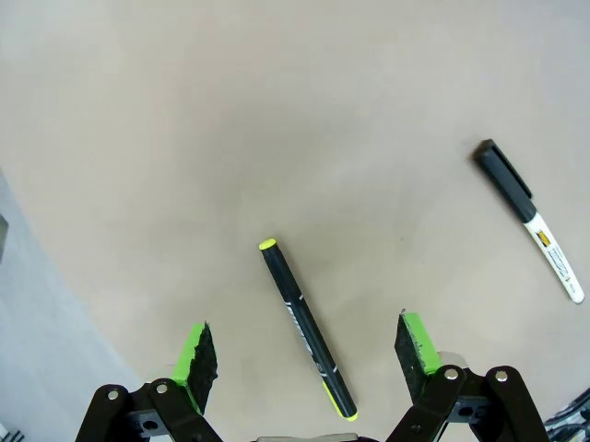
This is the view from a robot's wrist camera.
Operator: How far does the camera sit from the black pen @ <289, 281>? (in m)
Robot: Approximately 0.170 m
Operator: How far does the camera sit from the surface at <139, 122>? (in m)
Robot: Approximately 0.164 m
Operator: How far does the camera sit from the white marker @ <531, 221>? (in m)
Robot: Approximately 0.153 m
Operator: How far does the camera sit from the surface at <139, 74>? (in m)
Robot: Approximately 0.157 m
